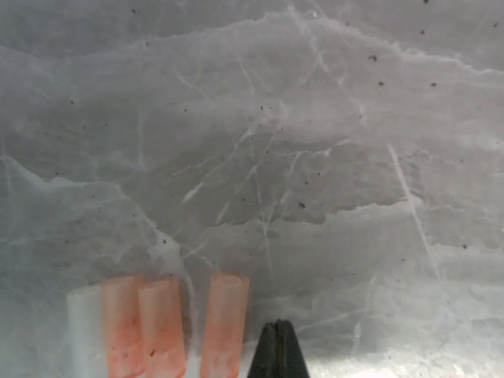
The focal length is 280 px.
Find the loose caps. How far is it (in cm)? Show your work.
Location: (159, 329)
Endpoints: (142, 335), (183, 332)
Size in the image = √((183 − 142)² + (335 − 332)²) = 41 px
Physical size ≈ 1.6 cm
Distance = focal length × physical size ÷ size in the image = 280 × 1.6 ÷ 41 = 10.9 cm
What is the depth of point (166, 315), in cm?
11.3
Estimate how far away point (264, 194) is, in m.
0.115
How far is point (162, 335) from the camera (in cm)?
11.1
